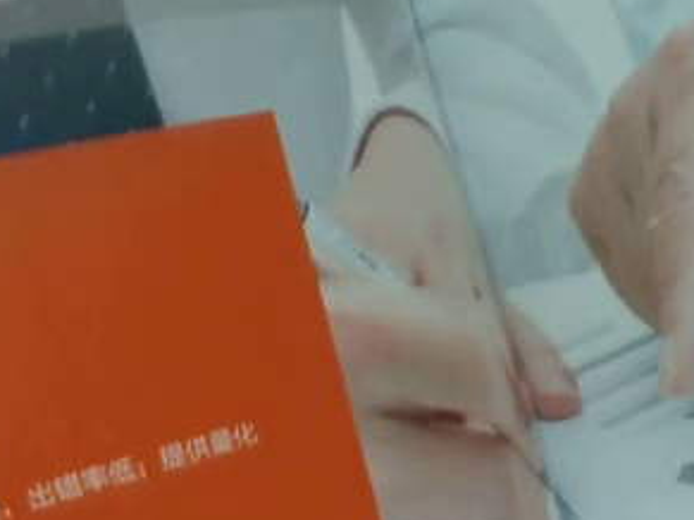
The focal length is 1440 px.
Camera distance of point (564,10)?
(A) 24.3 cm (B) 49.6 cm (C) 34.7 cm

(A) 24.3 cm

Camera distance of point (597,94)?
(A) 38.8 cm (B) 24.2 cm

(B) 24.2 cm

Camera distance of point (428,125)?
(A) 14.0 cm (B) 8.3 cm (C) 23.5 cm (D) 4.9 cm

(C) 23.5 cm

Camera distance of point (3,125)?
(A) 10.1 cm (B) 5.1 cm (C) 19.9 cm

(C) 19.9 cm

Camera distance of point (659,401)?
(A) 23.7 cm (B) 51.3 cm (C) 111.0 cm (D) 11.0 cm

(A) 23.7 cm

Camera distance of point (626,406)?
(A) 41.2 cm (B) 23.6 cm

(B) 23.6 cm

